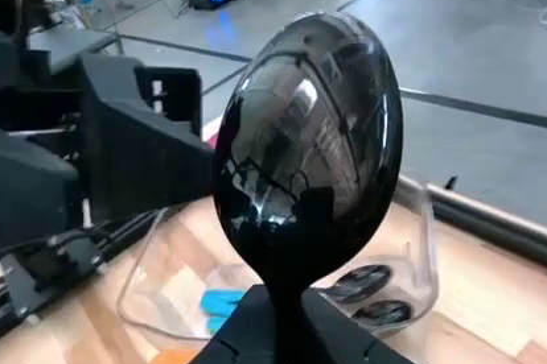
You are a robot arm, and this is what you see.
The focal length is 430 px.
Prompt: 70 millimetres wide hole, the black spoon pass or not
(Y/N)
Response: Y

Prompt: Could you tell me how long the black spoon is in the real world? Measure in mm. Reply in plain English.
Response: About 61 millimetres, I think.

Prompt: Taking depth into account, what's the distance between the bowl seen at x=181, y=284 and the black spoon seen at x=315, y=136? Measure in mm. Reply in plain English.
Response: Roughly 447 millimetres in a straight line.

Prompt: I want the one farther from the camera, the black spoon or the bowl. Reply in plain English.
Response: The bowl is the farther one.

